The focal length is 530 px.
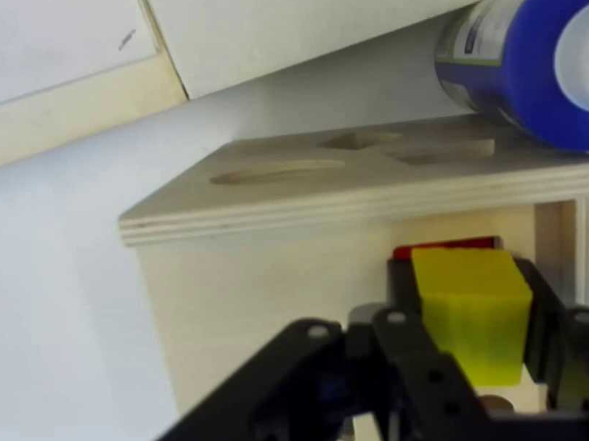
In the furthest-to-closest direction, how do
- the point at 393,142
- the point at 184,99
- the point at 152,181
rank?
the point at 152,181, the point at 184,99, the point at 393,142

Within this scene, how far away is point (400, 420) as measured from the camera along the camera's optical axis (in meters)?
0.099

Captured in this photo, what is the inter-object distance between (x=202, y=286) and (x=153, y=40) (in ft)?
0.402

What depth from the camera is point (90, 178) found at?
0.305 m

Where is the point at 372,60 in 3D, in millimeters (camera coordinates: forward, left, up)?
(273, -40, 82)

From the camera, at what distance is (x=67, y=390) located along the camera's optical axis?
0.346 m

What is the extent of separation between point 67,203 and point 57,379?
4.51 inches

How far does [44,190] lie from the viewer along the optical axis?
31.0 centimetres

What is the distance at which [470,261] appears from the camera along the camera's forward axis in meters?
0.152

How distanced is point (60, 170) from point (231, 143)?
96mm

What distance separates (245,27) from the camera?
232 mm

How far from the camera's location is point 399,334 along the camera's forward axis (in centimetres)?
11.7

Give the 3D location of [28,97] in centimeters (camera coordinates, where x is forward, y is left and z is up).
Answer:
(24.7, 11.3, 5.3)

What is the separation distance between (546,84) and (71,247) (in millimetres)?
269

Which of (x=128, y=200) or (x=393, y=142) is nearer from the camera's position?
(x=393, y=142)

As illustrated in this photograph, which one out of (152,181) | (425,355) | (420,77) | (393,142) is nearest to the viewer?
(425,355)

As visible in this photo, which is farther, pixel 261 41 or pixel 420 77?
pixel 420 77

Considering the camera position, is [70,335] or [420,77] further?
[70,335]

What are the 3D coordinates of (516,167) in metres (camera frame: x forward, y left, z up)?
(0.148, -0.064, 0.015)

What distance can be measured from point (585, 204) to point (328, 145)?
12.7 cm

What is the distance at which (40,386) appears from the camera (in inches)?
13.68

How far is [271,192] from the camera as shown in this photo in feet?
0.538

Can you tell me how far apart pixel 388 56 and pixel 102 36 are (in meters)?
0.132
